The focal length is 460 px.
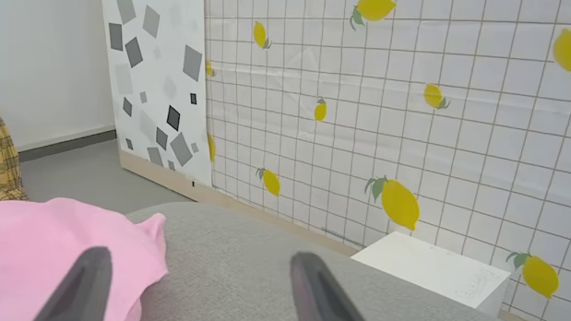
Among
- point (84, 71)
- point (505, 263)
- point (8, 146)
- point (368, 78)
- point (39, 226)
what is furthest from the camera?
point (84, 71)

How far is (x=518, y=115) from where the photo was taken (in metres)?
0.791

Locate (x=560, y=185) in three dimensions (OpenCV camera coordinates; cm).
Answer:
(40.2, 4.2, 77.4)

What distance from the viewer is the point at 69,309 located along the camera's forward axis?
0.080m

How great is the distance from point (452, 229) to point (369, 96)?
28.8cm

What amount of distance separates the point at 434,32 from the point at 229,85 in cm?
51.2

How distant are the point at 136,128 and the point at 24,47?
26.55 inches

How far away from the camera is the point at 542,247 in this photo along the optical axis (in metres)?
0.808

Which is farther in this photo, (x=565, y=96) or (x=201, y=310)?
(x=565, y=96)

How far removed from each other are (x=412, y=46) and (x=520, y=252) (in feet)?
1.270

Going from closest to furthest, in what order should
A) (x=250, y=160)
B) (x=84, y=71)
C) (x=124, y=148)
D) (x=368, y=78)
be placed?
(x=368, y=78) < (x=250, y=160) < (x=124, y=148) < (x=84, y=71)

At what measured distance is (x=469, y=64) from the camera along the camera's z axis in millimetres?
819

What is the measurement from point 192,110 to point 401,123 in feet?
2.038

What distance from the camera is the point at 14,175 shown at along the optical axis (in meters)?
1.395

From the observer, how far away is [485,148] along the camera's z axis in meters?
0.831

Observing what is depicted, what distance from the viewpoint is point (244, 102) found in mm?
1168

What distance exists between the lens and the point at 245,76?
114.1 cm

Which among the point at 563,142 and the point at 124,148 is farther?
the point at 124,148

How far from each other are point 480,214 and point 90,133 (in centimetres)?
170.3

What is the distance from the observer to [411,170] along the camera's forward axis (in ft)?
3.025

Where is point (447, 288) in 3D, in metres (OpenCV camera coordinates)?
(0.259, 0.209, 0.787)

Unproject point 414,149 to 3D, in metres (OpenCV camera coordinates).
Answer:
(0.229, -0.015, 0.911)
